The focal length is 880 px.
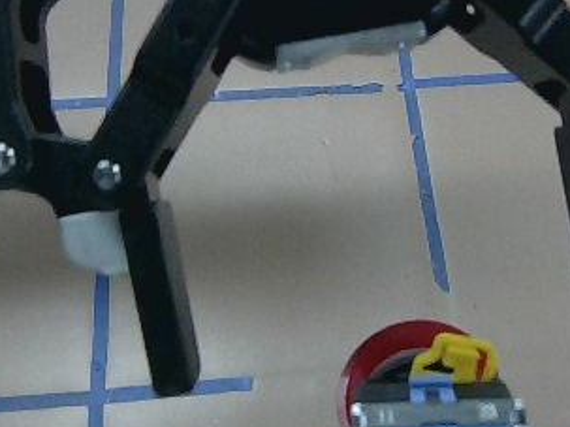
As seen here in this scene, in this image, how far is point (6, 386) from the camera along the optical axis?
0.602 m

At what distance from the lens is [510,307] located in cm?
60.9

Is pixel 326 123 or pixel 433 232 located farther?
pixel 326 123

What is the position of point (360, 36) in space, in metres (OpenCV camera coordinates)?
(0.015, -0.035, 0.173)

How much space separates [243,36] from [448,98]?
0.548 m

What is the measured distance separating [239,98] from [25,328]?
23.6 cm

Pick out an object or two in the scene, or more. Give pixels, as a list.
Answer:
- red cap [371,348]

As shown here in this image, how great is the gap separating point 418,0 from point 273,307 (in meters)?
0.463

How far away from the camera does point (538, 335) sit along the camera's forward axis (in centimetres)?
59.9

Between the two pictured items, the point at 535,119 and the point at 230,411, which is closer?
the point at 230,411

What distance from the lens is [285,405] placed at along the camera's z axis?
23.04 inches

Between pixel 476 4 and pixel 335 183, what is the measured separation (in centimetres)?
49.8

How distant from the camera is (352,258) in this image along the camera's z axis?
2.081ft

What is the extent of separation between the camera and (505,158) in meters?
0.669

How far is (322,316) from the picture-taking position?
0.614 metres

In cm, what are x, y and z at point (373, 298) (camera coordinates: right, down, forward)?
(6.3, 6.0, 61.9)

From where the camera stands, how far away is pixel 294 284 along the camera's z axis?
0.627 m

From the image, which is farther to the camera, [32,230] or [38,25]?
[32,230]
